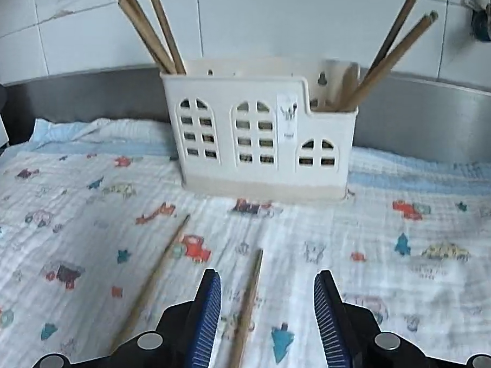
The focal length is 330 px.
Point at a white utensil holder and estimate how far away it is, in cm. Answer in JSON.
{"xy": [248, 126], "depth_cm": 31.7}
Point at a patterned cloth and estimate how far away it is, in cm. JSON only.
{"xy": [465, 261], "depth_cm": 27.8}
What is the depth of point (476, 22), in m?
0.321
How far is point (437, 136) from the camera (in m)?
0.409
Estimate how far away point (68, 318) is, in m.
0.242
